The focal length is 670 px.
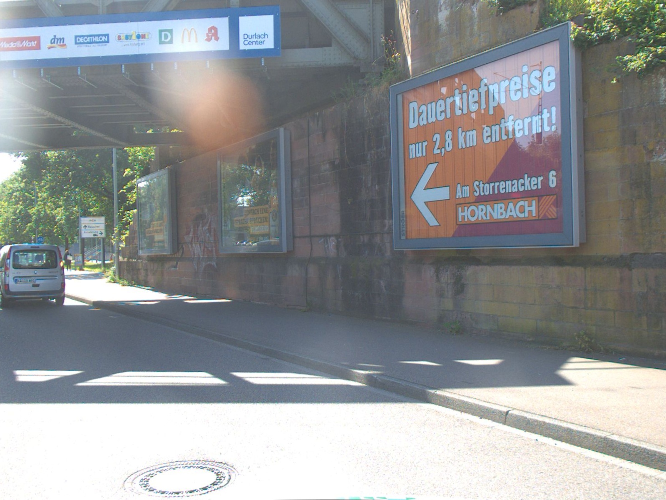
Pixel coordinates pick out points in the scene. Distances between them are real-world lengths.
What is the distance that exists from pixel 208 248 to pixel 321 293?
23.1ft

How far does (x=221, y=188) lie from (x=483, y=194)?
10343 mm

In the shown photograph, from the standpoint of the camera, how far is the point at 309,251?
50.9 ft

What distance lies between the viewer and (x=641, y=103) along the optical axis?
825 cm

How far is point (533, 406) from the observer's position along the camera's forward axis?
648cm

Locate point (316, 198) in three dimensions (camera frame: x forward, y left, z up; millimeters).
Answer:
(15114, 373, 1106)

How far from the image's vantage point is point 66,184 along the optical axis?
44440mm

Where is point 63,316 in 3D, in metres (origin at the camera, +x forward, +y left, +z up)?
(18.58, 7.46, -1.74)

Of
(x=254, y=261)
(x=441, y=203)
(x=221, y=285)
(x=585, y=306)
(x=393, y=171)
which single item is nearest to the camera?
(x=585, y=306)

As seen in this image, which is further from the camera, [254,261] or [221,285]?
[221,285]

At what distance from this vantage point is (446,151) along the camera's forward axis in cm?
1095

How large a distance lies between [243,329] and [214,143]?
1109 cm

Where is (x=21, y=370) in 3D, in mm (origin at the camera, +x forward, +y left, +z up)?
(9640, 4485, -1652)

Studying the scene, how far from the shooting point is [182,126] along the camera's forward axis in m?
20.1

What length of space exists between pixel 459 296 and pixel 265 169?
715 cm

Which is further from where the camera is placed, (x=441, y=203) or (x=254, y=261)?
(x=254, y=261)

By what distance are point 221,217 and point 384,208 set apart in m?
7.96

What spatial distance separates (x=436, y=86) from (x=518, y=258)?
9.92 feet

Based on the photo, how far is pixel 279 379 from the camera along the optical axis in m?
8.68

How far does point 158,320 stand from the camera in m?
15.5

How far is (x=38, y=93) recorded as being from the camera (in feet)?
48.7

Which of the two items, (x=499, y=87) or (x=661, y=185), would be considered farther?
(x=499, y=87)

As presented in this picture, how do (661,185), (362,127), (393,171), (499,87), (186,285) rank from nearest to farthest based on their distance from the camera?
(661,185), (499,87), (393,171), (362,127), (186,285)
